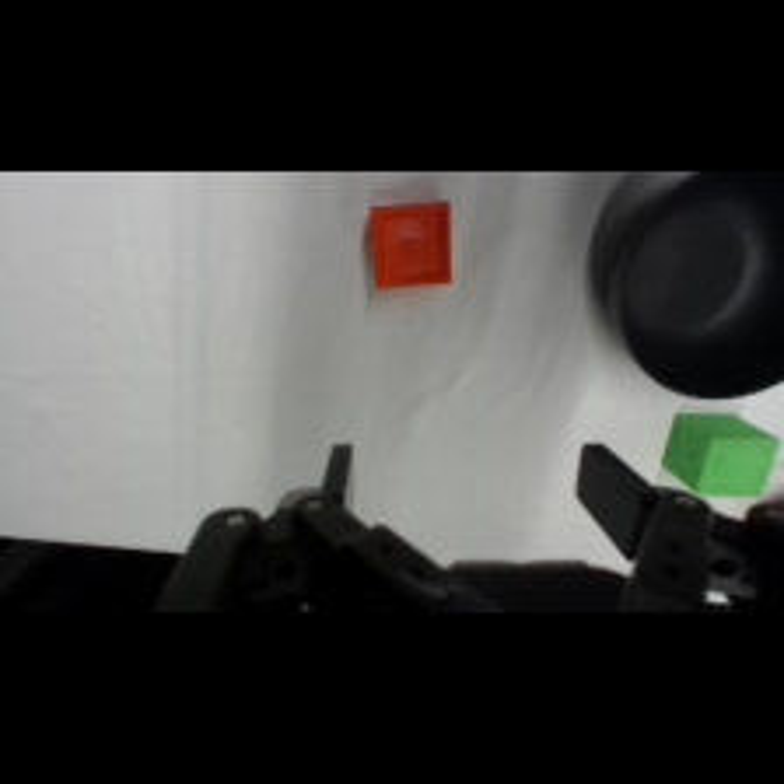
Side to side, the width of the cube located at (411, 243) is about 5.4 cm.
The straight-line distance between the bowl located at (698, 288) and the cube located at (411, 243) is 25.0 cm.
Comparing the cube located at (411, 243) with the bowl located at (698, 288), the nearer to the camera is the cube.
